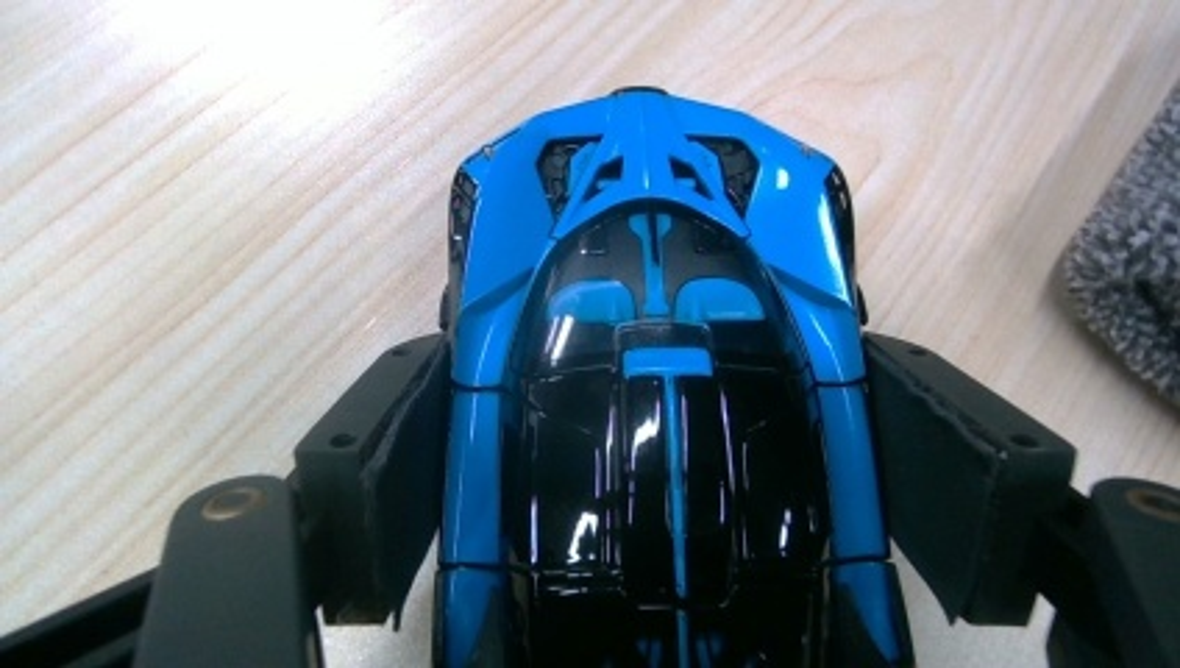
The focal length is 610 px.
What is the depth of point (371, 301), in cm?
12.1
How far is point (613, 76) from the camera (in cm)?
14.0
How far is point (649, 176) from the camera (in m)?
0.086
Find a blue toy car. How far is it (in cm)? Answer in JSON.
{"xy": [666, 538], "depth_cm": 7.0}
